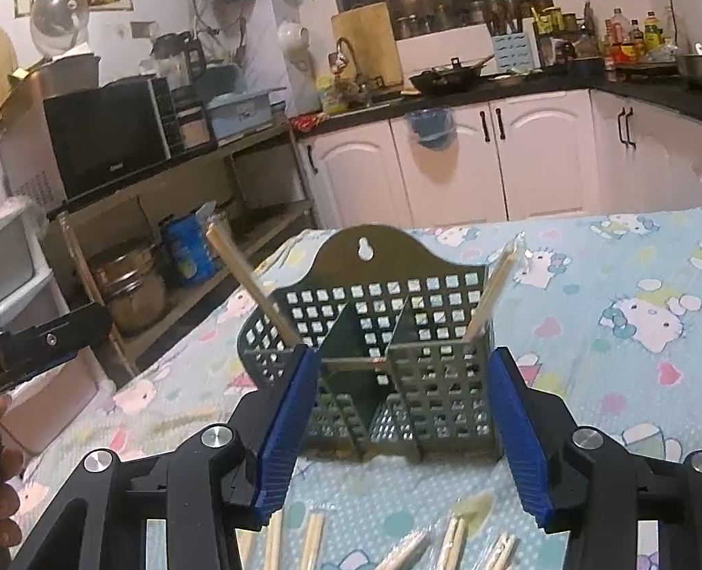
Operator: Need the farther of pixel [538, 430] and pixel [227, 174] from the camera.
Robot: Pixel [227, 174].
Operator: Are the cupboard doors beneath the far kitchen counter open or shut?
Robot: The cupboard doors beneath the counter are shut.
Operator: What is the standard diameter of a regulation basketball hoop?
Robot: 18 inches (about 46 cm)
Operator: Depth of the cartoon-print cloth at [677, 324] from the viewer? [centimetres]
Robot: Approx. 31 centimetres.
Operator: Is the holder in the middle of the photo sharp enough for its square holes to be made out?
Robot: Yes, the square holes in the holder can be made out clearly.
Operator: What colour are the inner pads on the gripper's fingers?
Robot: Dark blue
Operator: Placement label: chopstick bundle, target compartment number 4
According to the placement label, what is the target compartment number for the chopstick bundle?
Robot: Compartment number 4
